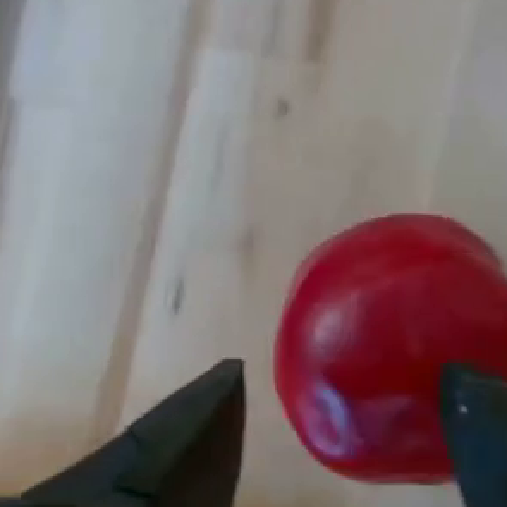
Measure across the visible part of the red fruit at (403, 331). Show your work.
True size ≈ 5.9 cm
Opposite edges: (403, 215), (403, 480)
Size in pixels = 480 − 215 = 265 px
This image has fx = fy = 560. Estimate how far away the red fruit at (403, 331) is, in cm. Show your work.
Distance from the camera = focal length × true size / size in pixels = 560 × 5.9 / 265 = 12.5 cm
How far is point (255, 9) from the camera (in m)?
0.19
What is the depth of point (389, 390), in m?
0.11
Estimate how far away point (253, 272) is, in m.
0.19
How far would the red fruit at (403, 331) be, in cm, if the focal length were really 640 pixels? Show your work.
Distance from the camera = focal length × true size / size in pixels = 640 × 5.9 / 265 = 14.2 cm
